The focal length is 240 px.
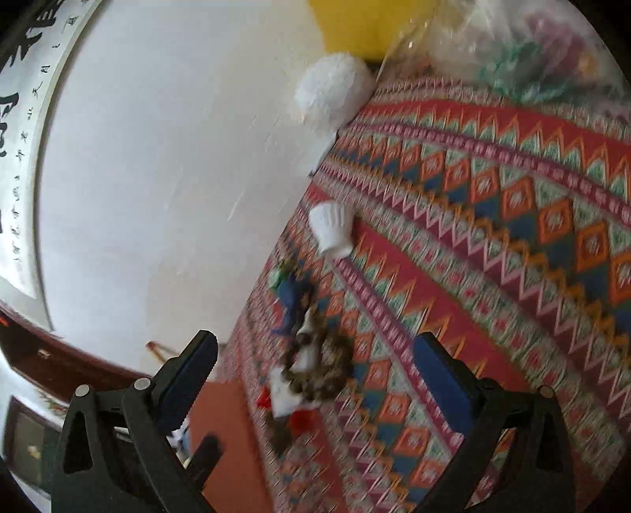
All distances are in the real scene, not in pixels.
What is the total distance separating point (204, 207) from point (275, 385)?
47.7cm

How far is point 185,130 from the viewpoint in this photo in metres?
0.476

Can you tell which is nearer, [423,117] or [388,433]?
[388,433]

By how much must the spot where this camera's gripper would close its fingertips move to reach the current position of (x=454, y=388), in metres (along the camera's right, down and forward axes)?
(0.048, 0.006, -0.064)

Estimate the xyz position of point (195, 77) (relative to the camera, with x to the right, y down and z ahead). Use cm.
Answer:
(-28.4, -45.1, 41.0)

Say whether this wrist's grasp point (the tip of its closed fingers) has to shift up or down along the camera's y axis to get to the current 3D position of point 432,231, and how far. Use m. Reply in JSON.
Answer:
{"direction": "up", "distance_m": 0.066}

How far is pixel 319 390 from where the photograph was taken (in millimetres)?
255

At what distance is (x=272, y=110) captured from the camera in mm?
507

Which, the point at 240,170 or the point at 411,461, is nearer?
the point at 411,461

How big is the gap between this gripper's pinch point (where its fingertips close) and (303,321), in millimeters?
223

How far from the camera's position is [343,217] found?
0.990ft

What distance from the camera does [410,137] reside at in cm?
26.6

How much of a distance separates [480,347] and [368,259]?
16.2 centimetres

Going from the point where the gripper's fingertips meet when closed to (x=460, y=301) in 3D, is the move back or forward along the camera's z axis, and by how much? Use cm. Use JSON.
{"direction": "forward", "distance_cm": 3.1}

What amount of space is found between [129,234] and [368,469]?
2.481ft

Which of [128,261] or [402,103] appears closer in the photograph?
[402,103]

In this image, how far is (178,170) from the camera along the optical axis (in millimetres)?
522

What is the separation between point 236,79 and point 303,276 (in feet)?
1.631

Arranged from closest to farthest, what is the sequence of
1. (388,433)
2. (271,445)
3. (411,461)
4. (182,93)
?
(411,461), (388,433), (271,445), (182,93)

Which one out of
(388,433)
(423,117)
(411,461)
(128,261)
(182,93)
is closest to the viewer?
(411,461)

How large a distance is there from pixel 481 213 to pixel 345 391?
216 mm

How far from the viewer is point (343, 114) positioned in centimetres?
44.9

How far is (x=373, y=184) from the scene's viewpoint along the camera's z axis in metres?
0.308

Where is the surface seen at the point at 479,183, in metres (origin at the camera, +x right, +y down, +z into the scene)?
(0.146, -0.070, 0.168)

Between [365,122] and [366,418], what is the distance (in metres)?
0.459

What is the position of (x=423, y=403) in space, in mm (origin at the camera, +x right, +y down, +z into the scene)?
(87, 110, 155)

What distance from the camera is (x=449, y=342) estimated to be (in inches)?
6.15
